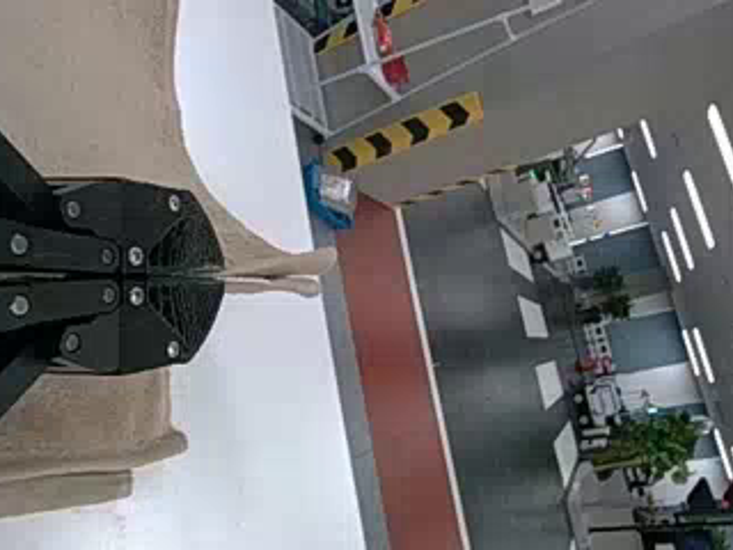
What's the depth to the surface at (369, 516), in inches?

80.4 inches

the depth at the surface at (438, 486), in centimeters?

275.1 centimeters

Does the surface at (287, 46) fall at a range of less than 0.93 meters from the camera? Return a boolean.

false

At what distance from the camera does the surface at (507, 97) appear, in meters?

2.070 meters

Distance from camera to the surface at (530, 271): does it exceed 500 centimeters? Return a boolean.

true

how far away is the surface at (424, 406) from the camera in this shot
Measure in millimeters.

2880 millimeters

